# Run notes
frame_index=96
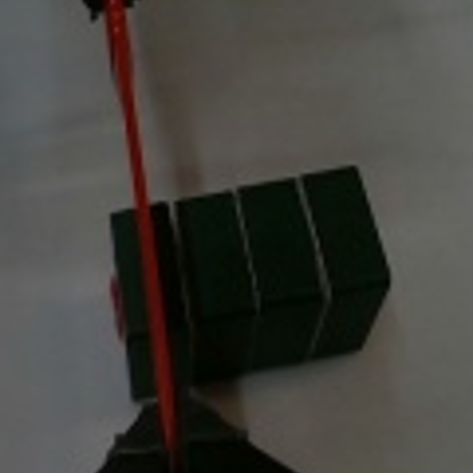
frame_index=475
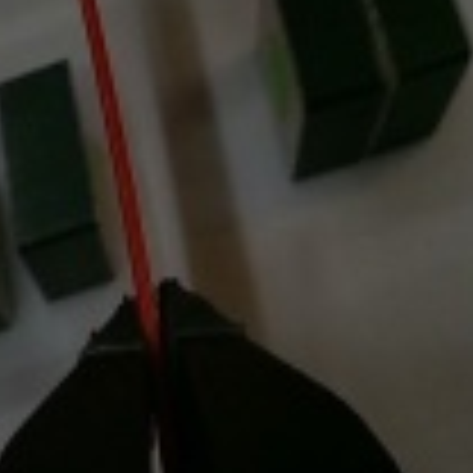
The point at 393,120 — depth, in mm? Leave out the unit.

189

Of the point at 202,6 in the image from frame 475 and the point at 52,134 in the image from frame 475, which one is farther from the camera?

point at 202,6 in the image from frame 475

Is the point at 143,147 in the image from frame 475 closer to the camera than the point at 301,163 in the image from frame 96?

yes

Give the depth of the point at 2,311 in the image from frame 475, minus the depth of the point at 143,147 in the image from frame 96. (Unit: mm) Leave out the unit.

-80

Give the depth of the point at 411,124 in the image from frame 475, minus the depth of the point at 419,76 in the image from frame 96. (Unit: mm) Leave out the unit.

-95

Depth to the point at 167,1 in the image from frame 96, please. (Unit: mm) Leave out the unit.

307

